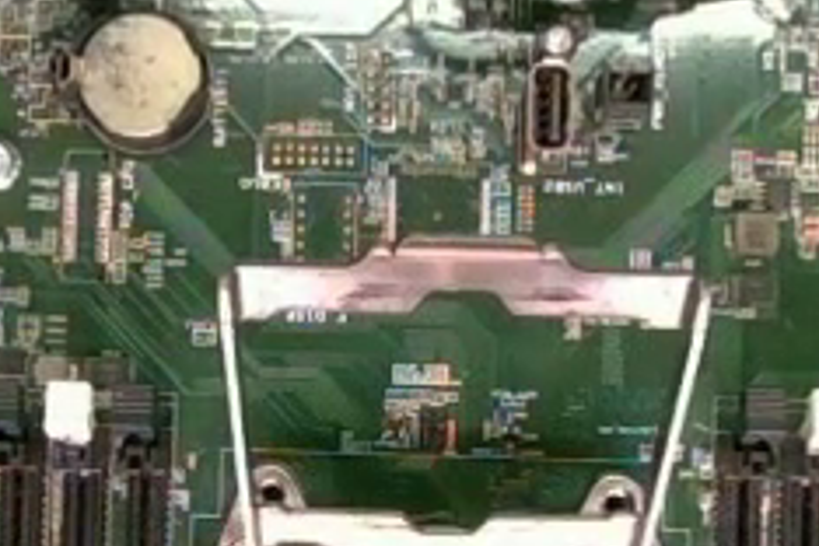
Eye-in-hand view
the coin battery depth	22 centimeters
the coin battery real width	2 centimeters
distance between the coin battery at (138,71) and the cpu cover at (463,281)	6 centimeters
